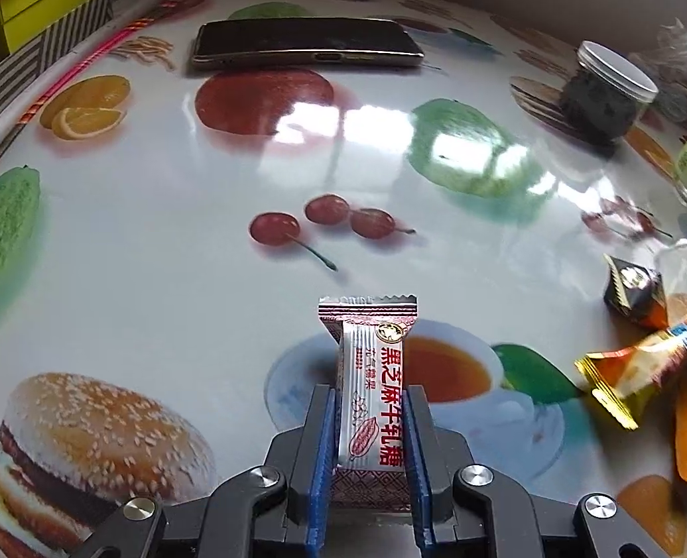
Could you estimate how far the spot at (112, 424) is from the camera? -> 115 millimetres.
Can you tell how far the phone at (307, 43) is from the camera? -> 249 millimetres.
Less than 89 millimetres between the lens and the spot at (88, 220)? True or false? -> False.
